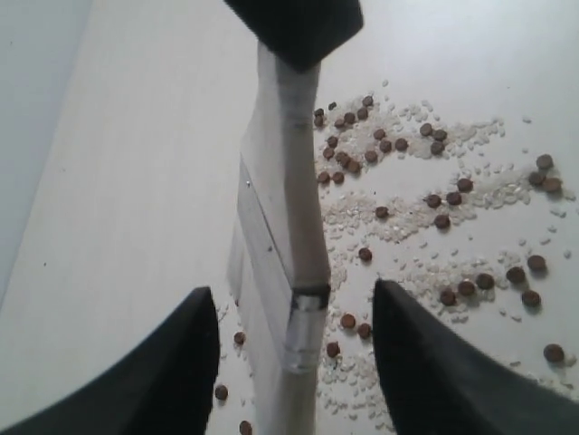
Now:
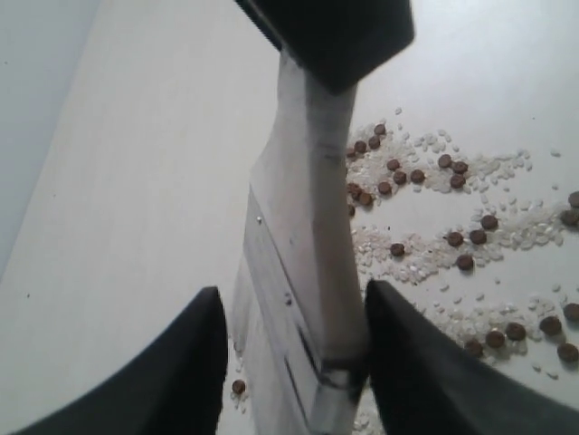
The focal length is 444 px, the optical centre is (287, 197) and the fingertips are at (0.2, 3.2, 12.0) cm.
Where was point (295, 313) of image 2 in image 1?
[274, 257]
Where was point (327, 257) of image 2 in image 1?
[298, 209]
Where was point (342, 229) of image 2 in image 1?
[308, 185]
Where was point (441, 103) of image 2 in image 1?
[425, 75]
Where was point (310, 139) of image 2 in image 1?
[282, 111]
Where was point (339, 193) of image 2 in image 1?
[307, 156]
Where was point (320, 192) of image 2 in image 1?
[292, 155]
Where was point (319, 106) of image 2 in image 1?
[288, 83]
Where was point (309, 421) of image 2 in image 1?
[286, 342]
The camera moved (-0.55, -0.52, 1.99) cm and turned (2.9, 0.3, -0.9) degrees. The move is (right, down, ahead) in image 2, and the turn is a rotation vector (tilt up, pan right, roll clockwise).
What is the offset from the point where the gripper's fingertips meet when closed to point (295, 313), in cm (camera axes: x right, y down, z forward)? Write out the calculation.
Match in image 1: (274, 257)
Lens distortion: small
Corrected for the turn = (274, 257) rotated by (-2.9, -0.3, 0.9) degrees = (270, 280)
Shift in y = 280 − 313 = -33 px
Pixels from centre = 280 − 197 = 83 px
Depth = (focal length × move down − pixels from centre × move ahead) ÷ shift = (444 × (-0.52) − 83 × 1.99) ÷ (-33) = (-230.88 − 165.17) ÷ (-33) = -396.05 ÷ (-33) = 12.0 cm
Right of the camera = (x − centre x) × depth ÷ focal length = (295 − 287) × 12.0 ÷ 444 = 0.2 cm
Down from the camera = (y − centre y) × depth ÷ focal length = (313 − 197) × 12.0 ÷ 444 = 3.1 cm
Offset = (right, down, depth) − fingertips = (0.2, 3.1, 12.0) − (0.2, 3.2, 12.0) = (0.0, -0.1, 0.0) cm
Would the fingertips close on that exact spot? yes
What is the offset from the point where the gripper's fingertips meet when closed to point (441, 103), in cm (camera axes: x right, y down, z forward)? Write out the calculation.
Match in image 1: (425, 75)
Lens distortion: small
Corrected for the turn = (425, 75) rotated by (-2.9, -0.3, 0.9) degrees = (422, 101)
Shift in x = 422 − 441 = -19 px
Pixels from centre = 422 − 287 = 135 px
Depth = (focal length × move right − pixels from centre × move ahead) ÷ shift = (444 × (-0.55) − 135 × 1.99) ÷ (-19) = (-244.2 − 268.65) ÷ (-19) = -512.85 ÷ (-19) = 27.0 cm
Right of the camera = (x − centre x) × depth ÷ focal length = (441 − 287) × 27.0 ÷ 444 = 9.4 cm
Down from the camera = (y − centre y) × depth ÷ focal length = (103 − 197) × 27.0 ÷ 444 = -5.7 cm
Offset = (right, down, depth) − fingertips = (9.4, -5.7, 27.0) − (0.2, 3.2, 12.0) = (9.2, -8.9, 15.0) cm
Would the fingertips close on that exact spot? no
